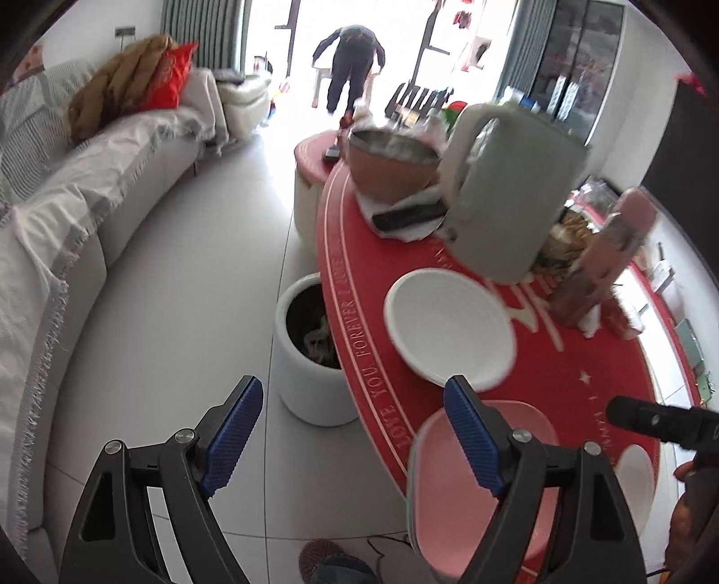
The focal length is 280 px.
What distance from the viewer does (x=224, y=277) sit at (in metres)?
0.852

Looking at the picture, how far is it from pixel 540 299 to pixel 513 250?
9.7 cm

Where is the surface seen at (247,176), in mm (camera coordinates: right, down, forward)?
(-561, -701, 1286)

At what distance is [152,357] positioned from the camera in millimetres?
628

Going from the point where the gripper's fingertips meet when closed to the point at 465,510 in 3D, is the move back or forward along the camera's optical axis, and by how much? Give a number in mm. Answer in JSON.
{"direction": "forward", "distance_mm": 21}

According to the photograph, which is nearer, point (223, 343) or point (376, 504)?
point (376, 504)

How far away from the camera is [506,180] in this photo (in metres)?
0.266

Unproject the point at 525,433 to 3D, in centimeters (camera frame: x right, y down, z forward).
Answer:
(5.5, 4.0, 6.8)

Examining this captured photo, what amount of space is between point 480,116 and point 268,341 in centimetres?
70.3

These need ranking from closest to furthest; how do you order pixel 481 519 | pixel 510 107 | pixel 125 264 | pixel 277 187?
pixel 481 519 → pixel 510 107 → pixel 125 264 → pixel 277 187

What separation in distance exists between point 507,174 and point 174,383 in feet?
2.697

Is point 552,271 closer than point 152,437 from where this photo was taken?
Yes

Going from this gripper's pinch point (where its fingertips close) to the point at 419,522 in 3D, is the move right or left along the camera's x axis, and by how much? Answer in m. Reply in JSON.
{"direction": "right", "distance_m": 0.042}

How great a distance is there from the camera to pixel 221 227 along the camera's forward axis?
1002 mm

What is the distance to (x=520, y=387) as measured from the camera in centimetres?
24.9

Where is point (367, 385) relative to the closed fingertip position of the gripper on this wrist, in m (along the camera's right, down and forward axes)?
(0.013, 0.032, 0.100)

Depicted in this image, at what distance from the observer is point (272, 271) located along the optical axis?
2.961ft

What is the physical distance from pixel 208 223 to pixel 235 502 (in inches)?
39.94

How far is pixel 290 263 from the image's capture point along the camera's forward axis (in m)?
0.936

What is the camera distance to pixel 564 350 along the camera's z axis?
0.959ft

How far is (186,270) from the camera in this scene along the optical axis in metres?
0.840

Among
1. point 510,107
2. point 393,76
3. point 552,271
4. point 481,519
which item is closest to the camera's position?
point 481,519

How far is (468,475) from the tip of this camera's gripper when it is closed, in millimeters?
141

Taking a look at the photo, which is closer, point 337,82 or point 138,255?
point 138,255

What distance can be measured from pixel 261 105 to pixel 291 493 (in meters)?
2.205

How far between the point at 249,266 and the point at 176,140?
614 mm

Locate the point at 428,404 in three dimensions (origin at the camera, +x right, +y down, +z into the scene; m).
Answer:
(0.067, 0.086, 0.227)
